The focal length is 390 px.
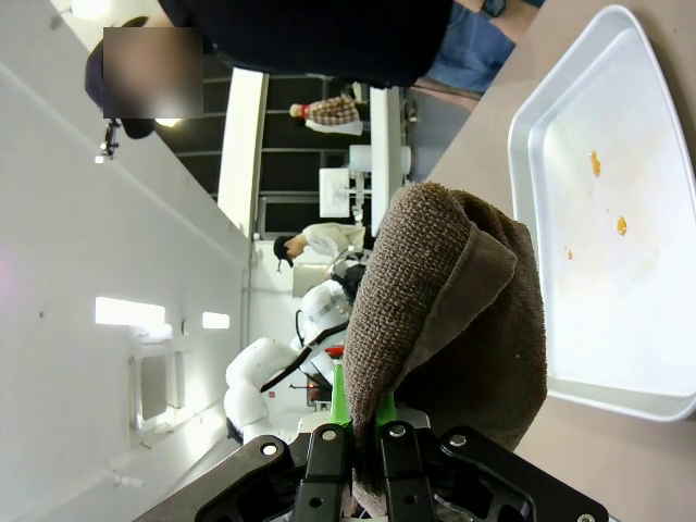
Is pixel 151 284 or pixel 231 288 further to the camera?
pixel 231 288

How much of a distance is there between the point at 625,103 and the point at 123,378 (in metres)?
2.929

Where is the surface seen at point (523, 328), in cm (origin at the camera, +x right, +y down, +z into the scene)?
(6.6, 2.3, 13.9)

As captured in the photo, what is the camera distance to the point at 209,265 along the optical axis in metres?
4.308

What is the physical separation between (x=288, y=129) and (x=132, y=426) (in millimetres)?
4781

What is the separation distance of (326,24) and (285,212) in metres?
5.254

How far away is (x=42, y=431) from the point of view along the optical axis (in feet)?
4.853

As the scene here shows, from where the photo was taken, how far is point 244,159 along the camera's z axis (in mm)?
5571

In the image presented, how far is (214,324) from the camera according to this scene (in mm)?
4379

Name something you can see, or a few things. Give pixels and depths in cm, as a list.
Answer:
- tray [609, 315]: 32.7 cm
- towel [446, 306]: 11.2 cm

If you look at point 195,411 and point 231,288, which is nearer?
point 195,411

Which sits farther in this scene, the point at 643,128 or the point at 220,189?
the point at 220,189

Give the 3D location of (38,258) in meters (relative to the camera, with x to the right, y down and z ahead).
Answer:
(-1.593, -0.054, 1.612)

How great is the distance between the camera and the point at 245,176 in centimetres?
555.1

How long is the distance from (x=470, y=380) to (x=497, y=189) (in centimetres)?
54.5

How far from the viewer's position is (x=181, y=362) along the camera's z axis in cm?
340.6

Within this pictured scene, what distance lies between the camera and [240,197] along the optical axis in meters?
5.522

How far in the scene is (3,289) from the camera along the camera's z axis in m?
1.340
